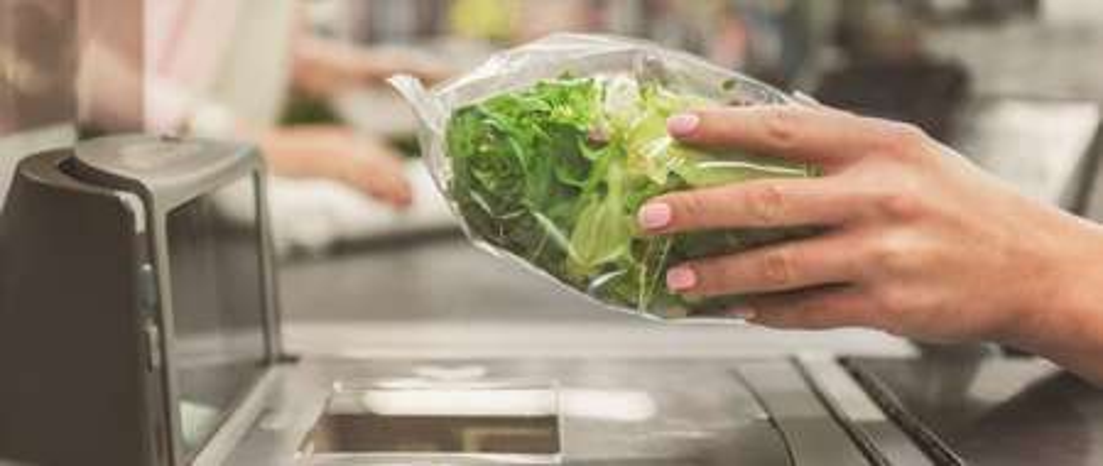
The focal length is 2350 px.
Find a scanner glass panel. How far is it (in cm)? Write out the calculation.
Location: (216, 305)
Opposite edges: (192, 454), (224, 187)
Size in pixels = √((224 - 192)² + (454 - 187)²) = 269 px
Real size ≈ 12.4 cm
Depth = focal length · real size / size in pixels = 2350 · 12.4 / 269 = 108.3 cm
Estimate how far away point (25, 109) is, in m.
1.070
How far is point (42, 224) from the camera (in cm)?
96.6
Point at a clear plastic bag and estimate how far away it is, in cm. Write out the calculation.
Location: (587, 163)
Opposite edges: (390, 79), (802, 231)
Size in pixels = √((802 - 390)² + (231 - 79)²) = 439 px
Real size ≈ 18.1 cm
Depth = focal length · real size / size in pixels = 2350 · 18.1 / 439 = 96.9 cm
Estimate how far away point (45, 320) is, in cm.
96.8
